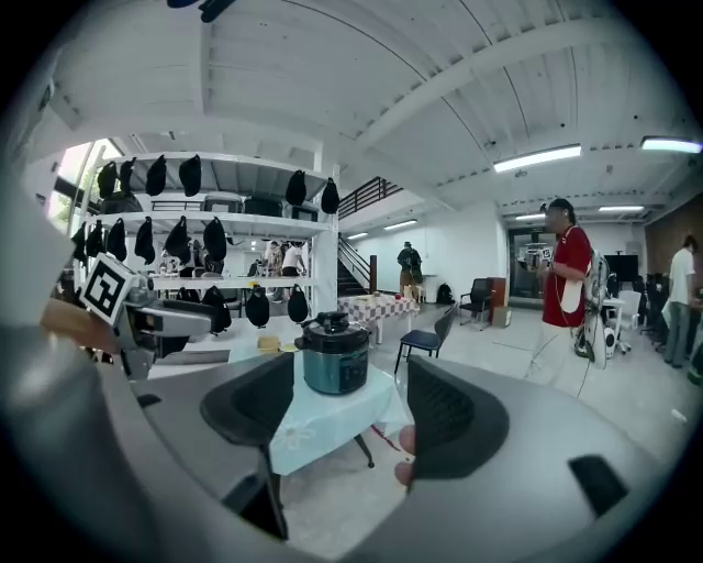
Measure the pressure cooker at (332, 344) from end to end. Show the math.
Real span: about 29.4 cm
Edges: (332, 311), (332, 395)
Apparent span = 395 - 311 = 84 px
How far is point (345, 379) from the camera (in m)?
0.487
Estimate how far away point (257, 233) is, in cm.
142.9
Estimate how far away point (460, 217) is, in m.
3.672
